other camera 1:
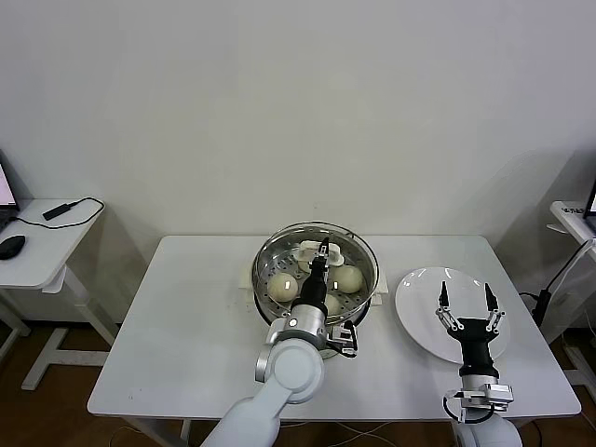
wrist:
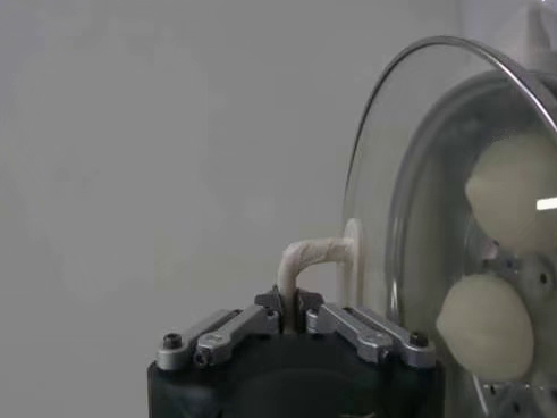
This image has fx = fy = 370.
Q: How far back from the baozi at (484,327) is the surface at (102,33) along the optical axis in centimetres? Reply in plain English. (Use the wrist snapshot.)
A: 27 cm farther.
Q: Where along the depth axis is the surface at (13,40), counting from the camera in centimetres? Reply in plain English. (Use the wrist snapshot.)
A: Its depth is about 51 cm.
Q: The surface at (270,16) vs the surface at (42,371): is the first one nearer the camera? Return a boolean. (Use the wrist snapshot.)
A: False
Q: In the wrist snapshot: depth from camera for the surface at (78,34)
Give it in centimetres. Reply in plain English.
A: About 52 cm from the camera.
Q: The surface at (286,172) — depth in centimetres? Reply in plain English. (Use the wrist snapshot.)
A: 54 cm from the camera.
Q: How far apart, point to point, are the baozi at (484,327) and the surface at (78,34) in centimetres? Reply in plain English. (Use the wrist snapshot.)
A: About 60 cm.
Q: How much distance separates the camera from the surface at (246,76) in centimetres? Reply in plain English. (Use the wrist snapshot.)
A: Close to 55 cm.
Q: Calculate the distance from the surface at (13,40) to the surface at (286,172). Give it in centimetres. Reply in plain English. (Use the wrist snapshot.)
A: 43 cm or so.
